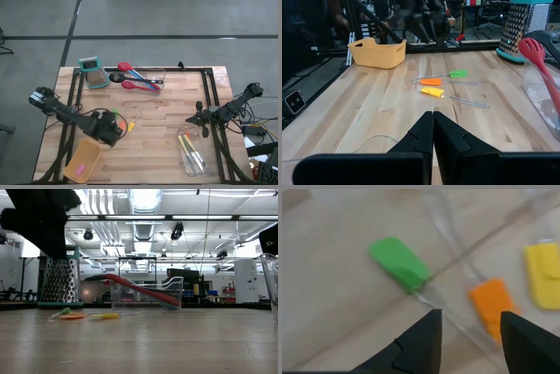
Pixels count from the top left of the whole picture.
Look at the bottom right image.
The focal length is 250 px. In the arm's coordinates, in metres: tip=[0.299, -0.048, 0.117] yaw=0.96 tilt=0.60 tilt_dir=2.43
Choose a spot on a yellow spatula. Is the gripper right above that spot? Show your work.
Yellow spatula: at (548, 274)
Spot straight below the gripper: (449, 332)
Gap right in the image ≈ 0.097 m
Gap up in the image ≈ 0.056 m
Image right, in the arm's axes = (cos(yaw), sin(yaw)) = (cos(0.96), sin(0.96)) = (0.574, 0.819)
Image up, in the arm's axes = (-sin(yaw), cos(yaw)) = (-0.819, 0.574)
Move = gap right × image right + gap up × image up = 0.097 × (0.574, 0.819) + 0.056 × (-0.819, 0.574) = (0.010, 0.112) m
Goal = tip + move = (0.299, -0.048) + (0.010, 0.112) = (0.309, 0.064) m
Distance to move = √(0.010² + 0.112²) = 0.112 m
Lined up (within 0.02 m)? 0.112 ≥ 0.02, so no
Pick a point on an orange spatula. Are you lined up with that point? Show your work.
Orange spatula: at (493, 307)
Spot straight below the gripper: (449, 332)
Gap right in the image ≈ 0.042 m
Gap up in the image ≈ 0.024 m
Image right, in the arm's axes = (cos(yaw), sin(yaw)) = (cos(0.96), sin(0.96)) = (0.574, 0.819)
Image up, in the arm's axes = (-sin(yaw), cos(yaw)) = (-0.819, 0.574)
Move = gap right × image right + gap up × image up = 0.042 × (0.574, 0.819) + 0.024 × (-0.819, 0.574) = (0.004, 0.048) m
Goal = tip + move = (0.299, -0.048) + (0.004, 0.048) = (0.303, 0.000) m
Distance to move = √(0.004² + 0.048²) = 0.048 m
Lined up (within 0.02 m)? 0.048 ≥ 0.02, so no
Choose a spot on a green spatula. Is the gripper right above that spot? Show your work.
Green spatula: at (399, 264)
Spot straight below the gripper: (449, 332)
Gap right in the image ≈ -0.051 m
Gap up in the image ≈ 0.068 m
Image right, in the arm's axes = (cos(yaw), sin(yaw)) = (cos(0.96), sin(0.96)) = (0.574, 0.819)
Image up, in the arm's axes = (-sin(yaw), cos(yaw)) = (-0.819, 0.574)
Move = gap right × image right + gap up × image up = -0.051 × (0.574, 0.819) + 0.068 × (-0.819, 0.574) = (-0.085, -0.003) m
Goal = tip + move = (0.299, -0.048) + (-0.085, -0.003) = (0.214, -0.051) m
Distance to move = √((-0.085)² + (-0.003)²) = 0.085 m
Lined up (within 0.02 m)? 0.085 ≥ 0.02, so no
